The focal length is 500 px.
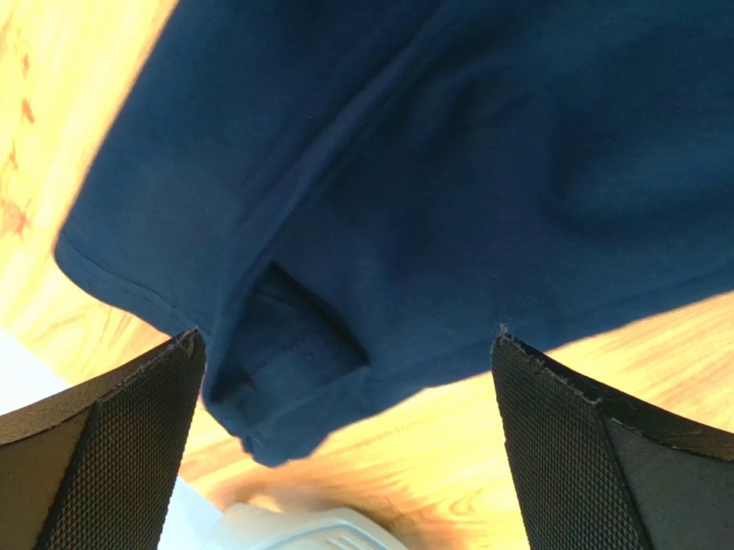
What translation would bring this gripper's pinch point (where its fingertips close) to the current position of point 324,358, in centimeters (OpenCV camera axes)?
(-1.0, 1.2, 4.1)

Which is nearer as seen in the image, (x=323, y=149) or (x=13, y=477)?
(x=13, y=477)

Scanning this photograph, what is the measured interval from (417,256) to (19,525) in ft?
0.43

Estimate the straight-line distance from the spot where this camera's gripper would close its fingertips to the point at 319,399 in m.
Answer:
0.06

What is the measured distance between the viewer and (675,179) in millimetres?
136

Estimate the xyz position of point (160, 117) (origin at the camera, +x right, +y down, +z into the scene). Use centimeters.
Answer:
(-7.2, -5.5, 17.0)

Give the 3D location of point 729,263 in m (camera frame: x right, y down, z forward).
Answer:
(0.103, -0.003, 0.144)

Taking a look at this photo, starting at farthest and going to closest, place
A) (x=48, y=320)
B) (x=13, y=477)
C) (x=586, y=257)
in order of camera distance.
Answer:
(x=48, y=320), (x=586, y=257), (x=13, y=477)

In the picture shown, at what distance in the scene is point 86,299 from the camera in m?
0.26

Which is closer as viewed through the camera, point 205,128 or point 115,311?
point 205,128

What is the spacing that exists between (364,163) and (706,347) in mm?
124

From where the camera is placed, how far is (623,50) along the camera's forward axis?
124 mm

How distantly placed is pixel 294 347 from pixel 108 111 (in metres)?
0.12

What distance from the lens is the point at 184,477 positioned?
34.1cm

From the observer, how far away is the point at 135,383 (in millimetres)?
100

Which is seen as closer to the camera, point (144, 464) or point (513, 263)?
point (144, 464)

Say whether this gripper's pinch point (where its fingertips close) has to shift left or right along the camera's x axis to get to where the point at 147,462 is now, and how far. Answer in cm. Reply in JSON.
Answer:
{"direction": "left", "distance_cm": 4.2}

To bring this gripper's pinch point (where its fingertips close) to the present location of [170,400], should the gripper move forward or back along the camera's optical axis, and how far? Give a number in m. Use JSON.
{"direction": "back", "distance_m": 0.031}

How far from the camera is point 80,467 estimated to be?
0.08 m

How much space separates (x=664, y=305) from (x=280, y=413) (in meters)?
0.14

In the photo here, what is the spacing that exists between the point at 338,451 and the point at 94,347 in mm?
157

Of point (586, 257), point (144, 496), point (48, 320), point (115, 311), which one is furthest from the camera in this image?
point (48, 320)

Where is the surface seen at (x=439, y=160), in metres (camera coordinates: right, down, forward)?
(0.022, -0.035, 0.154)

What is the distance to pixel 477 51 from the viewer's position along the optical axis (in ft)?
0.44

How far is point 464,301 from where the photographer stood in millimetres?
175

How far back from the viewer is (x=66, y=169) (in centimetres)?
21.2
